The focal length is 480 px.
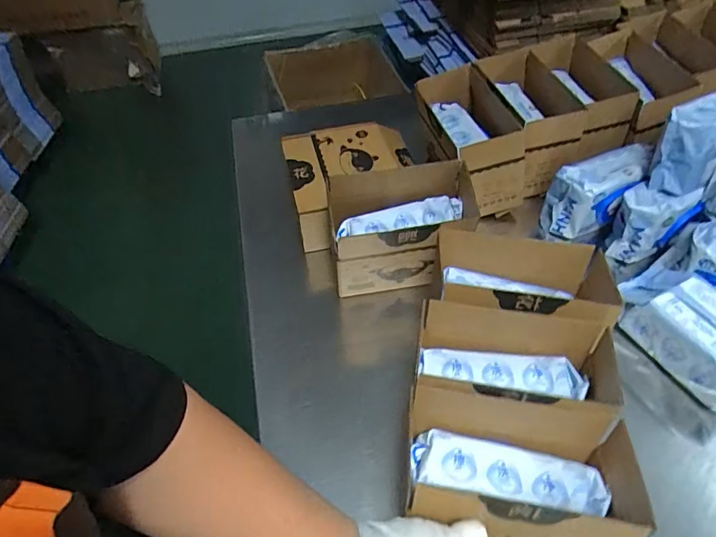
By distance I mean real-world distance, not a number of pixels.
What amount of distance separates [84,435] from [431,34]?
132.0 cm

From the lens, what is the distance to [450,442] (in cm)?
46.9

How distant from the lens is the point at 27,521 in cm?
20.0

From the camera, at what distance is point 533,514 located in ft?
1.259

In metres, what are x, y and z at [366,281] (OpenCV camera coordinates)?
(0.013, 0.019, 0.689)

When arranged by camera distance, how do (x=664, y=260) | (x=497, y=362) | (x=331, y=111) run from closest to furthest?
(x=497, y=362) < (x=664, y=260) < (x=331, y=111)

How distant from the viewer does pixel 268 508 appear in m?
0.328

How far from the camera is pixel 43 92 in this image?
1896mm

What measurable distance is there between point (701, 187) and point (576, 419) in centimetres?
45.8

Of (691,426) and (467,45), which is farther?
(467,45)

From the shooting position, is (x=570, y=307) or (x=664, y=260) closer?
(x=570, y=307)

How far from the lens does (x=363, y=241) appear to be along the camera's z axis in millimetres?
590

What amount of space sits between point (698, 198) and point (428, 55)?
870 mm

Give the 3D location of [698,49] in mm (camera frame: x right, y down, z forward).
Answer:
(692, -445, 963)

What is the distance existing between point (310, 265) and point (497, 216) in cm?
33.0

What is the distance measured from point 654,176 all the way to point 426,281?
0.361 metres

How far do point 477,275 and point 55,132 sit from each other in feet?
6.546

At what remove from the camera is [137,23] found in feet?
7.212

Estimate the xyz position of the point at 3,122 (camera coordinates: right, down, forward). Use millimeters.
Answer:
(-1335, -550, 1800)

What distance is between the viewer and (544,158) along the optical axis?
76.8 centimetres

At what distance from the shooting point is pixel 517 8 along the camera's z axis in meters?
1.005

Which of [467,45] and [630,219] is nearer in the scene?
[630,219]

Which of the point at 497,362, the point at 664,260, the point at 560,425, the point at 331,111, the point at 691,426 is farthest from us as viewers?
the point at 331,111
